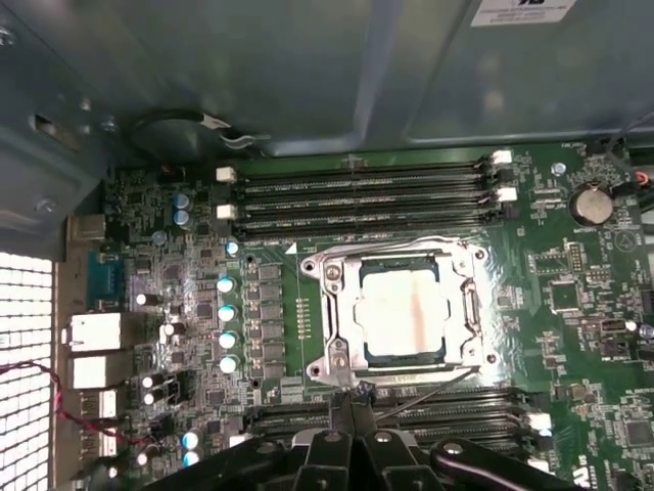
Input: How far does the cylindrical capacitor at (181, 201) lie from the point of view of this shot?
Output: 22.1 cm
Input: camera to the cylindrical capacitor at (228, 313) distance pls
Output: 21.2 cm
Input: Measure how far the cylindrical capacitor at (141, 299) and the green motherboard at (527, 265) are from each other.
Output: 21.0 cm
